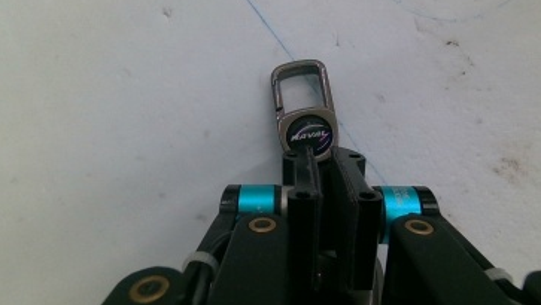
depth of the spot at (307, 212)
About 76 mm
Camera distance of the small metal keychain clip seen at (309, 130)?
About 96 mm
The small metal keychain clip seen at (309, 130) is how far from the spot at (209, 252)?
About 46 mm
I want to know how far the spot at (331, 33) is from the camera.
About 134 mm
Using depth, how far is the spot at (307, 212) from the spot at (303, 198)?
About 3 mm
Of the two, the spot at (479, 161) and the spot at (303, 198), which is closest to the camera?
The spot at (303, 198)
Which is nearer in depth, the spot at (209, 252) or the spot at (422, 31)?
The spot at (209, 252)
